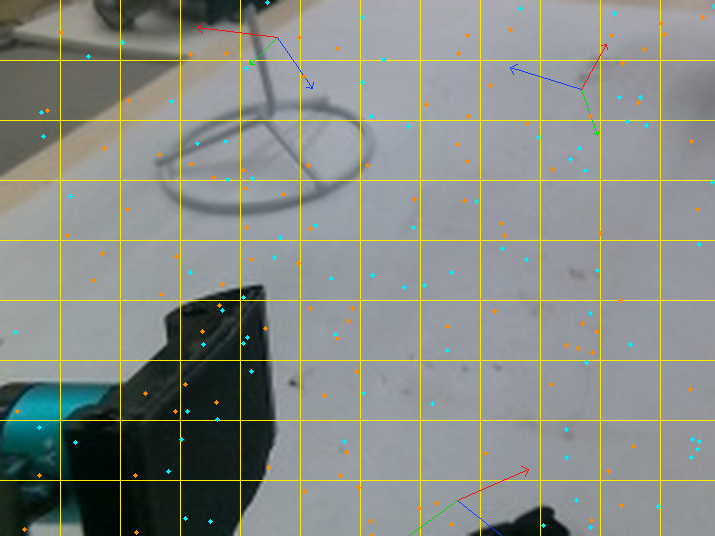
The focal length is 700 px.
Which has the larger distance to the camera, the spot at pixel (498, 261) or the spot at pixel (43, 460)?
The spot at pixel (498, 261) sits farther back.
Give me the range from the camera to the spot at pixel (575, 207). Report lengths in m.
Looks like 0.378 meters.
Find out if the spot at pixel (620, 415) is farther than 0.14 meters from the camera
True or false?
True
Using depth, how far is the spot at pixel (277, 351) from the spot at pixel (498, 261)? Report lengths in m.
Approximately 0.119 meters.
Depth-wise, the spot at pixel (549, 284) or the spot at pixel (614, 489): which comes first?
The spot at pixel (614, 489) is the nearer one.
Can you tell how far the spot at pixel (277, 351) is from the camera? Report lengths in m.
0.326 meters from the camera.
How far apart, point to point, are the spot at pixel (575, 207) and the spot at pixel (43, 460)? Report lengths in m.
Somewhere around 0.341 meters.
